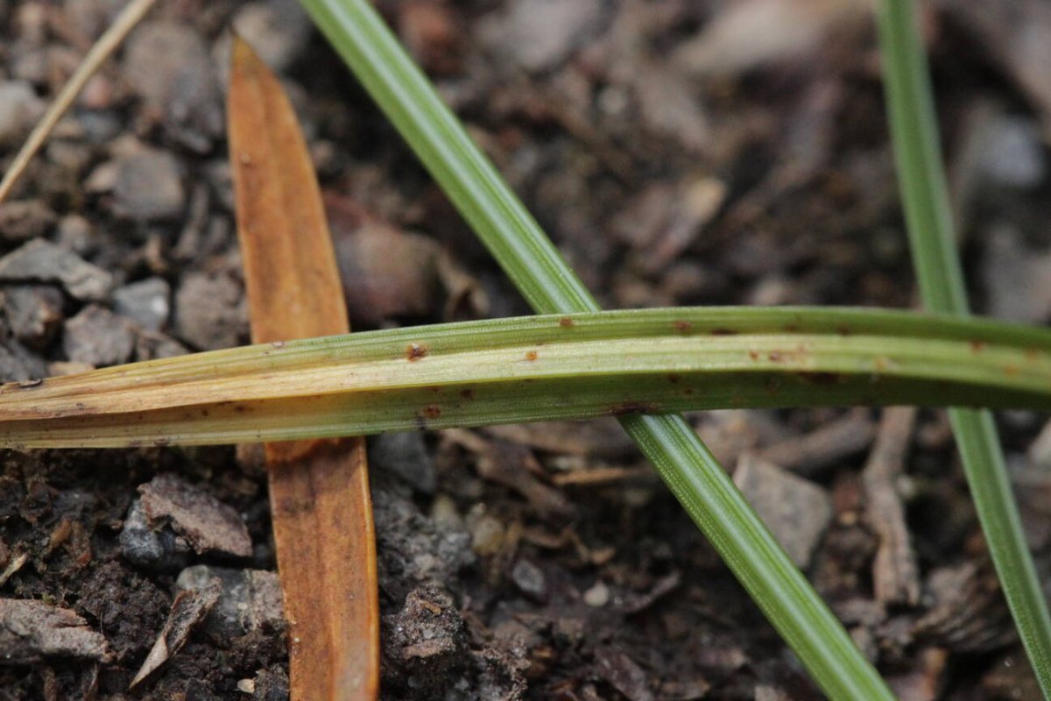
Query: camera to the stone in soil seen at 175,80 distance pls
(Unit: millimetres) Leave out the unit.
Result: 69
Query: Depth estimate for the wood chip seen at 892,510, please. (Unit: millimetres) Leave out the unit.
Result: 66
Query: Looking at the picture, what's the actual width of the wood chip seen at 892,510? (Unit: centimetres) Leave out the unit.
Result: 0.2
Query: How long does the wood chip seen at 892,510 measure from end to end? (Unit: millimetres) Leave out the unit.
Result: 10
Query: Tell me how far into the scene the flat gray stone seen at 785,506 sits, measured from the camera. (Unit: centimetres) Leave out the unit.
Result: 6.5
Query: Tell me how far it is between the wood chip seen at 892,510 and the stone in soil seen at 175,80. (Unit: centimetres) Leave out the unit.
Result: 4.5
